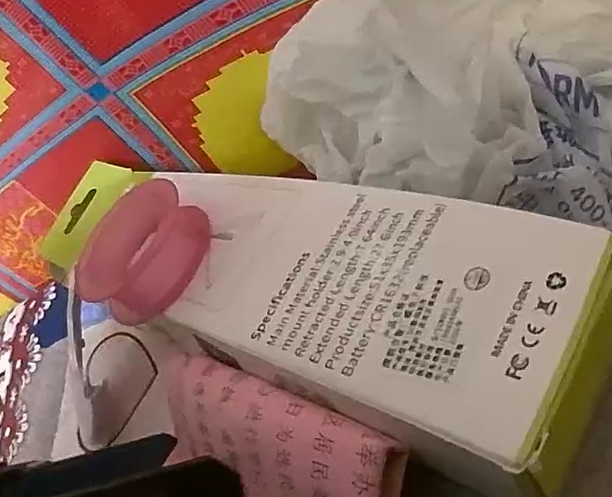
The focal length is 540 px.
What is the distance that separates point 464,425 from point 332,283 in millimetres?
47

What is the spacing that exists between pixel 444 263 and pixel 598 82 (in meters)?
0.062

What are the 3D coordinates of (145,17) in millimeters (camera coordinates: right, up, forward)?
(-58, 89, 184)

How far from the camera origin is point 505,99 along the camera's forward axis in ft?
0.392

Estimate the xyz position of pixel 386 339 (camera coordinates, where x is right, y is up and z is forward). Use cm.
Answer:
(1.6, -1.8, 10.4)

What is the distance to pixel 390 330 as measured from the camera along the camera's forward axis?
10.5cm

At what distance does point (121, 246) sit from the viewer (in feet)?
0.526

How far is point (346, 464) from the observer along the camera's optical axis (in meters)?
0.101

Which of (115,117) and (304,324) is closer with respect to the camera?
(304,324)

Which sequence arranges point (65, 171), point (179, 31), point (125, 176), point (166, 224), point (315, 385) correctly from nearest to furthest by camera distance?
point (315, 385), point (166, 224), point (179, 31), point (125, 176), point (65, 171)

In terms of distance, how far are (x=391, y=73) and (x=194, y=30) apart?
0.088 metres

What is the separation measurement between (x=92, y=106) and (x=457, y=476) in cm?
19.6

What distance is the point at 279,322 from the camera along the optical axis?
12.3 centimetres

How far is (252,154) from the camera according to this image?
0.234 m

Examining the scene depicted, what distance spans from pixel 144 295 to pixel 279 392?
0.053 m

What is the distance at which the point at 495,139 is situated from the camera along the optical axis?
0.120 meters

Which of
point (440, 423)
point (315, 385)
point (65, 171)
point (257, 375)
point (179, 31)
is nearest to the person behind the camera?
point (440, 423)

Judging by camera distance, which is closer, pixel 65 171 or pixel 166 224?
pixel 166 224

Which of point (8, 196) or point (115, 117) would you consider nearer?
point (115, 117)

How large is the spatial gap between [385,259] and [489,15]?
73 mm

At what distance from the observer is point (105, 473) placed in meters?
0.141

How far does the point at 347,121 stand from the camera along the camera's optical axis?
6.02 inches

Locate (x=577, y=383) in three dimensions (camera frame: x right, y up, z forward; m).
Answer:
(0.048, -0.022, 0.085)
